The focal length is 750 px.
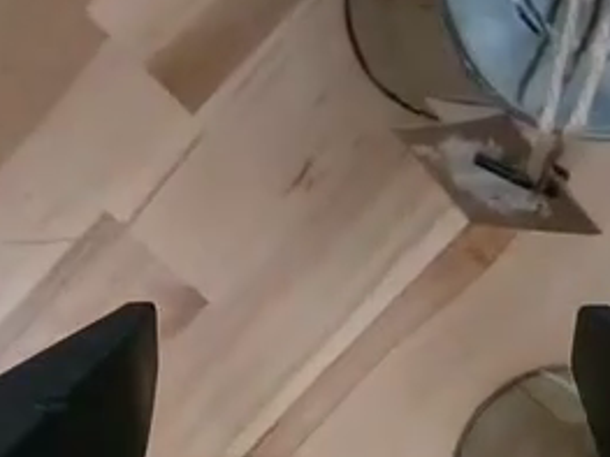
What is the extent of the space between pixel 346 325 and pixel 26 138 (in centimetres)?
11.9

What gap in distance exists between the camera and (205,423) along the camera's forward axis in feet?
0.836

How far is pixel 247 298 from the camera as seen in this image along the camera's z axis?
0.815 ft

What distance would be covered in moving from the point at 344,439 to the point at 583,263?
0.103 meters

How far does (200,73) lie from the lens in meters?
0.232

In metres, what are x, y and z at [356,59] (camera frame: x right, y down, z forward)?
(0.016, -0.054, 0.238)

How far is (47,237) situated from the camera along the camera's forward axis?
235 mm

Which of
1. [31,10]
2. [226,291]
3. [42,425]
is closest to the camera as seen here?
[42,425]

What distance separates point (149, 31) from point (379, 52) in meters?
0.070

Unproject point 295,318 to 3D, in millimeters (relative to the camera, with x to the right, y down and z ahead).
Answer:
(-3, 30, 252)

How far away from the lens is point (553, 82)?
153 mm

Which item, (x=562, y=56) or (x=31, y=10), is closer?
(x=562, y=56)

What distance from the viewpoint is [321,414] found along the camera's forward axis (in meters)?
0.260

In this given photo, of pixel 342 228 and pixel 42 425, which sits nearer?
pixel 42 425

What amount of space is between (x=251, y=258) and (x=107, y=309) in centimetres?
4.9

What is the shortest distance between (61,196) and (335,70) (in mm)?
94

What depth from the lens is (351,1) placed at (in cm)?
23.0

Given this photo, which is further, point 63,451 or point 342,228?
point 342,228

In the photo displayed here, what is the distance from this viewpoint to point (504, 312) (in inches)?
10.29

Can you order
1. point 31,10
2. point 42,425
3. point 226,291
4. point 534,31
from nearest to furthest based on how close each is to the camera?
1. point 42,425
2. point 534,31
3. point 31,10
4. point 226,291

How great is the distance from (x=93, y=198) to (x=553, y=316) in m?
0.161

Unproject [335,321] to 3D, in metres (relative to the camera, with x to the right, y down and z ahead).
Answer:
(0.010, 0.031, 0.254)

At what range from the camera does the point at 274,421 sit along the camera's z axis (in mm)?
258
